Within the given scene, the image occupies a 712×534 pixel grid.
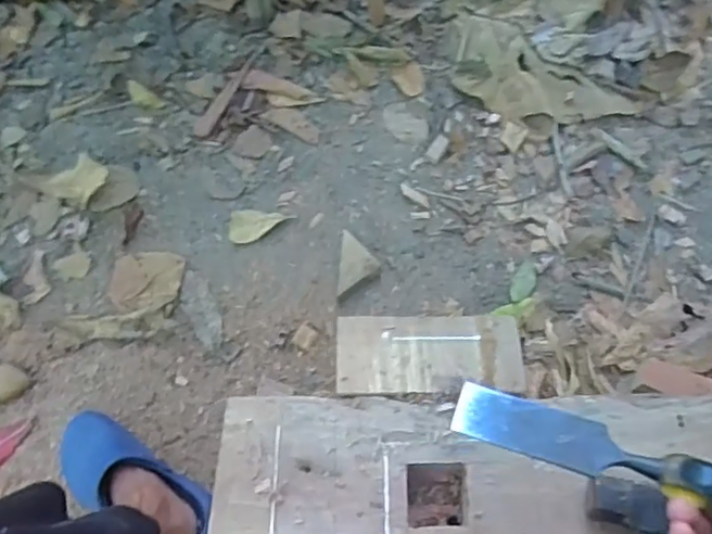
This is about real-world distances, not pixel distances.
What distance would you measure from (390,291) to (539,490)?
1.715ft

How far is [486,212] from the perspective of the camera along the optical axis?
1.088m

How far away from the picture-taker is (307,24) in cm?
125.6

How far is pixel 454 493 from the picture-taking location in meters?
0.575

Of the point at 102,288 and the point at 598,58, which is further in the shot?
the point at 598,58

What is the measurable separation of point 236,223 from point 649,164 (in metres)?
0.710

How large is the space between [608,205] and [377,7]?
58.9 cm

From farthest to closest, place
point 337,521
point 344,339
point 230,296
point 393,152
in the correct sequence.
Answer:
point 393,152 → point 230,296 → point 344,339 → point 337,521

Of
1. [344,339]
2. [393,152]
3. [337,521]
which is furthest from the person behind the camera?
[393,152]

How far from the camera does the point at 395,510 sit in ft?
1.774

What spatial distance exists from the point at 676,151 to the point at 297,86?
68.1cm

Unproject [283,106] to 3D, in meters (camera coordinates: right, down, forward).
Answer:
(-0.134, -0.296, 1.191)

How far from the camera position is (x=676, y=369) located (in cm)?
93.2

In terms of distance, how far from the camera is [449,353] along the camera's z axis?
60.3 cm

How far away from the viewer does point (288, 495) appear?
549 mm

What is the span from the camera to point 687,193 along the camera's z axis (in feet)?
3.549

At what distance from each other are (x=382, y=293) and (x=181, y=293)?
32.2 centimetres

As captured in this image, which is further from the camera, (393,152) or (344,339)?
(393,152)

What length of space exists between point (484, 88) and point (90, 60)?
0.762 meters

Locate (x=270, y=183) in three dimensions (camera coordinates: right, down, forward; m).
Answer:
(-0.150, -0.146, 1.131)

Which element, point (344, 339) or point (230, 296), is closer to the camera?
point (344, 339)

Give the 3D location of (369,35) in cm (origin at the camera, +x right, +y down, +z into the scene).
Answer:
(2.6, -44.8, 124.6)

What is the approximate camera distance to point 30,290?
3.392ft
